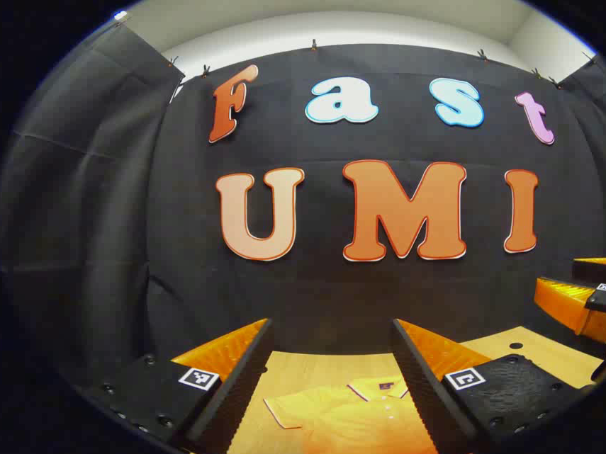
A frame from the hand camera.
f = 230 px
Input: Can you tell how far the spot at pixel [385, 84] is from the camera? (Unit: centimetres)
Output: 58 cm
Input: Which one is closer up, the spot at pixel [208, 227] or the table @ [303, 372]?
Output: the table @ [303, 372]
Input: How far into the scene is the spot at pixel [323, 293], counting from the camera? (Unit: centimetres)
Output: 63 cm
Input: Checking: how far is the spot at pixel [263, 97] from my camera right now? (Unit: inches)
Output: 26 in
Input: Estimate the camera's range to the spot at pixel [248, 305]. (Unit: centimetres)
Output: 67 cm
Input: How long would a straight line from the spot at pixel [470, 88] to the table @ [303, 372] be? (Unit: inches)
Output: 46 in
